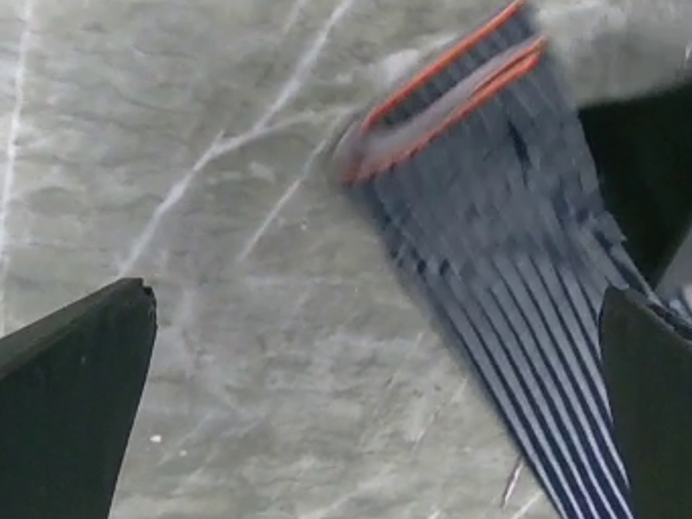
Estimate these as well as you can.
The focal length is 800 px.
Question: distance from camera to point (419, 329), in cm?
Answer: Close to 29.8 cm.

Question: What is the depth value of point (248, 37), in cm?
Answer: 24.4 cm.

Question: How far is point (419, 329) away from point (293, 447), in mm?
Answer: approx 63 mm

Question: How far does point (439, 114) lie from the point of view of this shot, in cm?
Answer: It's about 26.8 cm away.

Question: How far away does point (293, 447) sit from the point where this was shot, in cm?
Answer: Looks like 29.7 cm.

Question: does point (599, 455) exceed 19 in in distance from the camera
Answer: no

